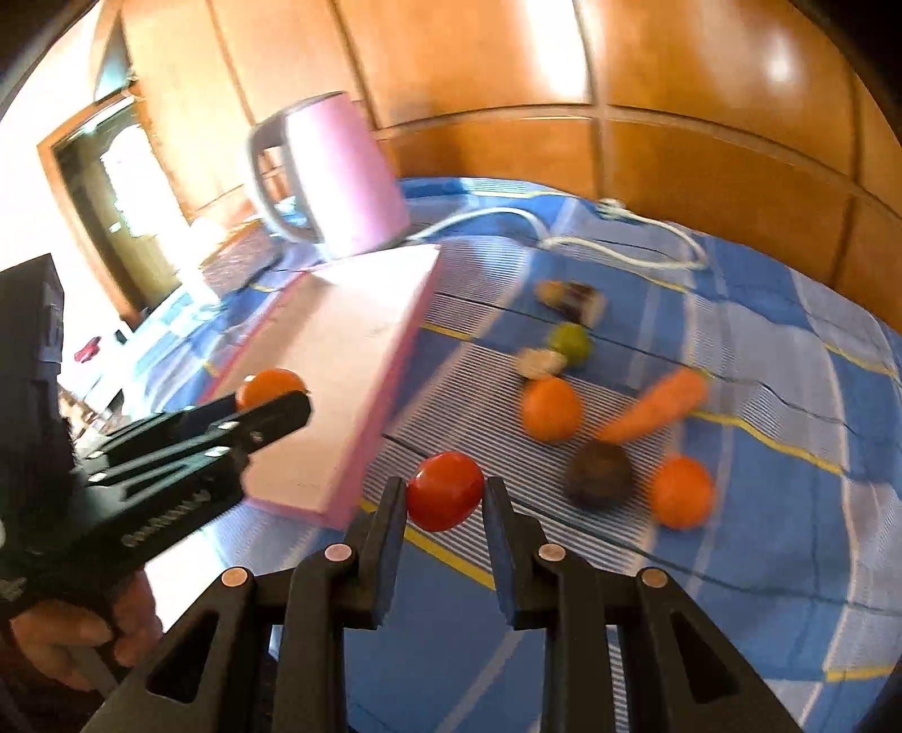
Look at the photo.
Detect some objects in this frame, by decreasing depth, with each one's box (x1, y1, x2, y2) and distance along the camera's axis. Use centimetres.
pink electric kettle: [246, 92, 410, 260], 36.8 cm
pink white tray: [211, 245, 440, 528], 32.7 cm
green lime: [547, 323, 591, 366], 22.7 cm
orange carrot: [595, 367, 708, 444], 17.8 cm
dark brown vegetable: [563, 439, 636, 509], 16.3 cm

